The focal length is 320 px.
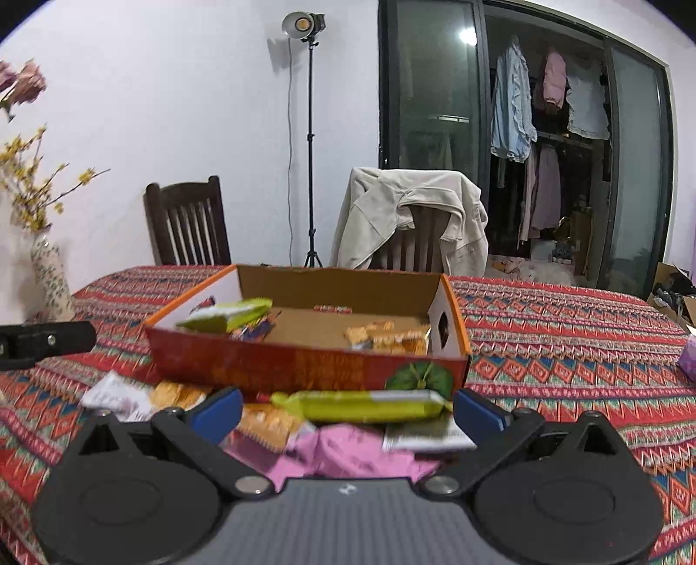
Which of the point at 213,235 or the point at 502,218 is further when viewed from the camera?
the point at 502,218

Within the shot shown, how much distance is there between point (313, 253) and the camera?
190.4 cm

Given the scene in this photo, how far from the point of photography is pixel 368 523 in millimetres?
46

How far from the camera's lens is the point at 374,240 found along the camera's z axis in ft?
3.78

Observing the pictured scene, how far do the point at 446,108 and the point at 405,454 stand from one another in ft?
6.87

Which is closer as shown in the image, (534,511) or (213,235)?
(534,511)

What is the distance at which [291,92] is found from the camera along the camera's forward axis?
1.49 meters

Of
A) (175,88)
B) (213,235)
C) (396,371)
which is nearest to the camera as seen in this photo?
(396,371)

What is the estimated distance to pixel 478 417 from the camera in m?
0.10

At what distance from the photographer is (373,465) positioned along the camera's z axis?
0.19m

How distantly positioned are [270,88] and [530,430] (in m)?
1.88

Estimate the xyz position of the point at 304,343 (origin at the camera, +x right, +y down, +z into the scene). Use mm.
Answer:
(-56, 38, 414)

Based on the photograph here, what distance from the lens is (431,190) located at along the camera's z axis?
1080 millimetres

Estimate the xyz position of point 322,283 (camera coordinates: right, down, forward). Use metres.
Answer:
(-0.039, -0.045, 0.483)

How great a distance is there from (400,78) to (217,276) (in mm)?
1875

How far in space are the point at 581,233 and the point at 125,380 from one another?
4.16 meters

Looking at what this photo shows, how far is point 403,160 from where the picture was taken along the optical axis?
6.018 feet

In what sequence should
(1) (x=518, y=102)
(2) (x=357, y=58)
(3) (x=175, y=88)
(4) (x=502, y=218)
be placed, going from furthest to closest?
1. (4) (x=502, y=218)
2. (1) (x=518, y=102)
3. (2) (x=357, y=58)
4. (3) (x=175, y=88)

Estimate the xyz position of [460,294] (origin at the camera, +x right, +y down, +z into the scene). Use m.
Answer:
(0.204, -0.034, 0.566)

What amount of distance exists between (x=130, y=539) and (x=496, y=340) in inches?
17.54

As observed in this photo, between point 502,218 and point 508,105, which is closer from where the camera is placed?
point 508,105

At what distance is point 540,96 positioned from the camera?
184.2cm

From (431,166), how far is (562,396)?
1900mm
